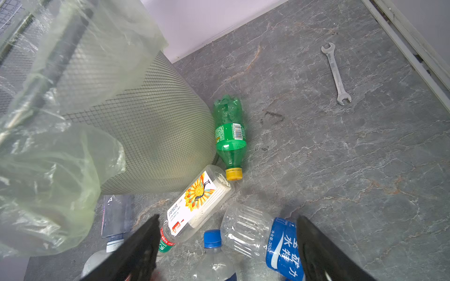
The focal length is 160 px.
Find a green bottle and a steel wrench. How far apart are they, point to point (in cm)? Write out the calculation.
Green bottle: pixel (230, 131), depth ~ 29.7 cm
Steel wrench: pixel (335, 72), depth ~ 30.6 cm
Offset across the image ~ 23.1 cm
Depth offset = 30.6 - 29.7 = 0.9 cm
Straight-line distance = sqrt(offset across the image**2 + depth offset**2) = sqrt(23.1**2 + 0.9**2) = 23.1 cm
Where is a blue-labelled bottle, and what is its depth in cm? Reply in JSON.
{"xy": [263, 236], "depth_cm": 22.1}
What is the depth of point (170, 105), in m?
0.222
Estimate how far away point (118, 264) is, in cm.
6.1
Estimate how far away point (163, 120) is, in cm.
21.1
